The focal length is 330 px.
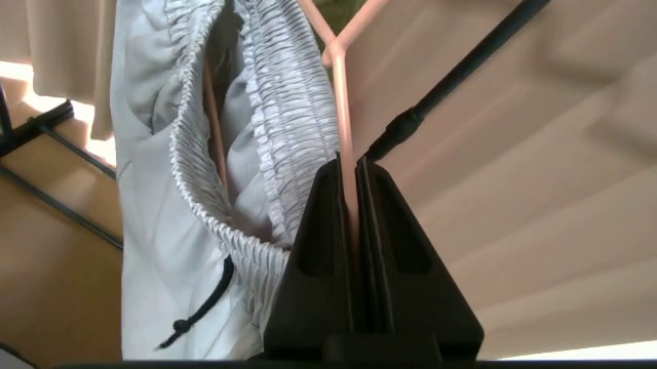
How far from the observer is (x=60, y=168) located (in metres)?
0.900

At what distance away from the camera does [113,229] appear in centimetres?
90.8

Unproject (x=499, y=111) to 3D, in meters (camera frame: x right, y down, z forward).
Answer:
(0.321, -0.136, 0.604)

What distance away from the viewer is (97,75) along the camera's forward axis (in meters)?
0.806

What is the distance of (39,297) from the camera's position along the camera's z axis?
2.532ft

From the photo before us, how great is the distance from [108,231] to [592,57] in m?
1.127

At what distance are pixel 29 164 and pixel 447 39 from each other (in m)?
1.057

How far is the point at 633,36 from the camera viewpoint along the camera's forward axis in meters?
0.464

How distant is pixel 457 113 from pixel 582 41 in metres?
0.210

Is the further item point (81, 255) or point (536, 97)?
point (81, 255)

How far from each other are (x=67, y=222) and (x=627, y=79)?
122.9 centimetres

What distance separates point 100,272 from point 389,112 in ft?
2.716

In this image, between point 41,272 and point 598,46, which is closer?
point 598,46

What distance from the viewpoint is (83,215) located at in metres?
0.884

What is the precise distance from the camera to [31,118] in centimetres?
87.9

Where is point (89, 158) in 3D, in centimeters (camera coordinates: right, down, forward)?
(-67.6, -7.6, 94.0)

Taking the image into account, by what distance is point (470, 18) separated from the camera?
49.3 cm

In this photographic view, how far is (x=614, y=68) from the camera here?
0.501m

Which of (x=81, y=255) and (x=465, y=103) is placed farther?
(x=81, y=255)

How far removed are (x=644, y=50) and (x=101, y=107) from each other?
1136mm

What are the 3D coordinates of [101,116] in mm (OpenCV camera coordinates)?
(-615, -188, 898)
